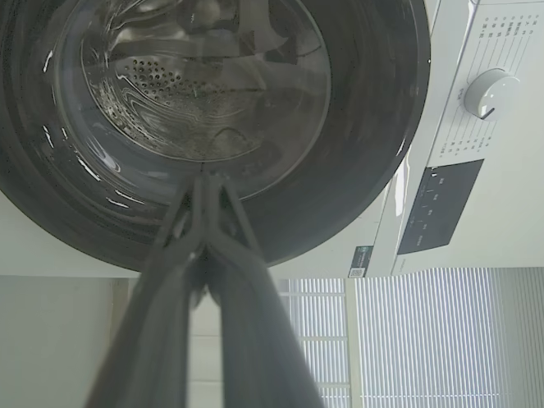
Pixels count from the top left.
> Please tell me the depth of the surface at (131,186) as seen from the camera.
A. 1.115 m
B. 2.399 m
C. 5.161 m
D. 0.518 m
D.
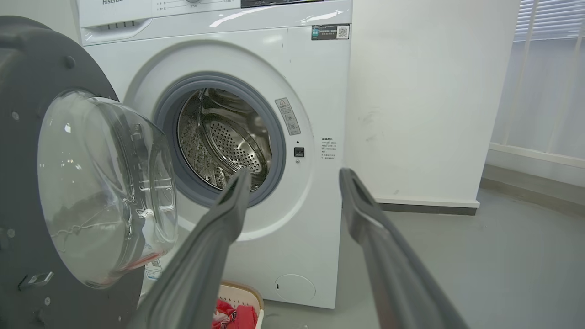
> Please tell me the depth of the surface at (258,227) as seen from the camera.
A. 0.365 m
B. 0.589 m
B.
